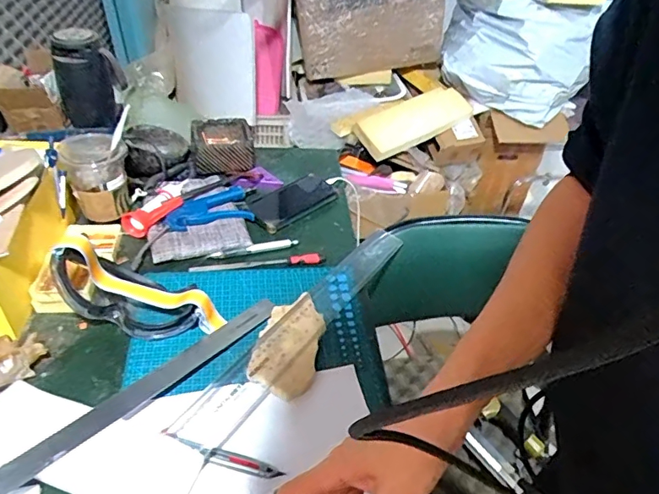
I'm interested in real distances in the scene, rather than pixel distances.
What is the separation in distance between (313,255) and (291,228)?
8.1 centimetres

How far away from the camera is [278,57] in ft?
6.177

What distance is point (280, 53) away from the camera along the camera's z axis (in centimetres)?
186.4

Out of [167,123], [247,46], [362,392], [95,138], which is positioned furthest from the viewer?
[247,46]

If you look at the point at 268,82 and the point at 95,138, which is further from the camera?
the point at 268,82

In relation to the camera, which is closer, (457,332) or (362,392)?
(362,392)

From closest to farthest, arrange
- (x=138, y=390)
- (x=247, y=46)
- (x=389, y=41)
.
(x=138, y=390) → (x=247, y=46) → (x=389, y=41)

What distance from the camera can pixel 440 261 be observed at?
0.859 metres

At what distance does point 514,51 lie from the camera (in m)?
1.540

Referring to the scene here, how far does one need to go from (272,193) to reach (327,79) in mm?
1051

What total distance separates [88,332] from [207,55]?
1.101m

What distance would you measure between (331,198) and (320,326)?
0.315m

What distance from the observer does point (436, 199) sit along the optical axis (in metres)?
1.618

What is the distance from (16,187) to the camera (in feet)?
1.870

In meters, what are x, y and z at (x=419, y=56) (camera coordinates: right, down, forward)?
(0.327, -0.691, 1.784)

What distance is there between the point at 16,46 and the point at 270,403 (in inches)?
32.16

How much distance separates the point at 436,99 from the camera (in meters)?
1.668

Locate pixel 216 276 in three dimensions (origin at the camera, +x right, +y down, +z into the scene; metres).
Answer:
(-0.163, 0.042, 0.712)

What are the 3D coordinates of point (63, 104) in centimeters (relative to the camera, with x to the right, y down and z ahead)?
(-41.2, -22.1, 76.2)

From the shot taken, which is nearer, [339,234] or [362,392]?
[362,392]

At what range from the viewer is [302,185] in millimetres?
904

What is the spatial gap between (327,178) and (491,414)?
65.2 centimetres

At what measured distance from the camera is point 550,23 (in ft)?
4.989
